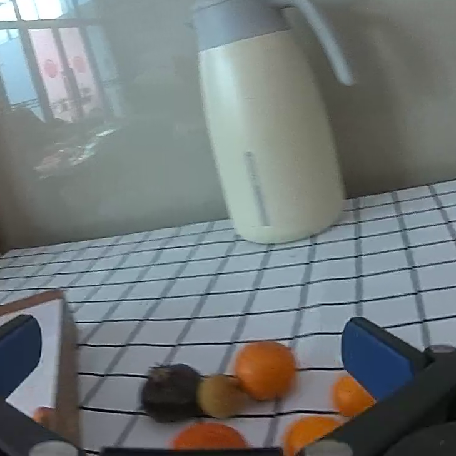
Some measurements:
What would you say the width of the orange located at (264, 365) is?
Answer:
0.037 meters
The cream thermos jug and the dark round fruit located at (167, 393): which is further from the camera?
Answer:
the cream thermos jug
